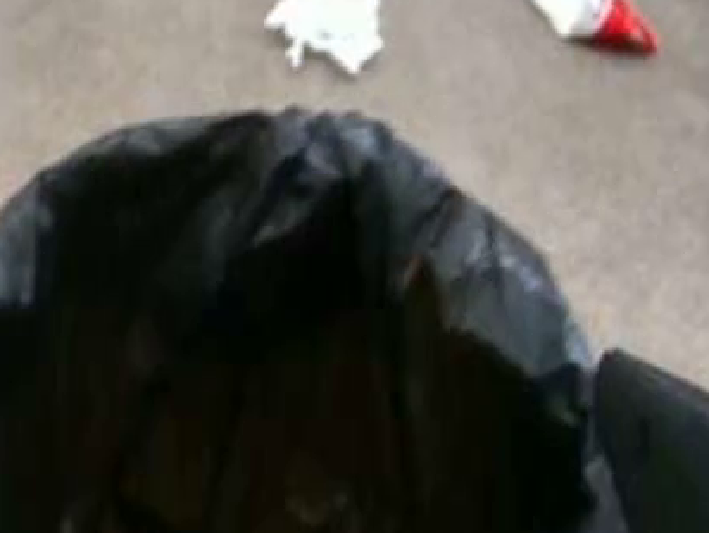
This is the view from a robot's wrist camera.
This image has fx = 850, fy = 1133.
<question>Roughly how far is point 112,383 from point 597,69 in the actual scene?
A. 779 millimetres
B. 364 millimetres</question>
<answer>A.</answer>
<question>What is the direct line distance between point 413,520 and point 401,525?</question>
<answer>10 millimetres</answer>
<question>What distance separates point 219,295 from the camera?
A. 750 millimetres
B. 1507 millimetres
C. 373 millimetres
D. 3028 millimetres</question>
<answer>C.</answer>
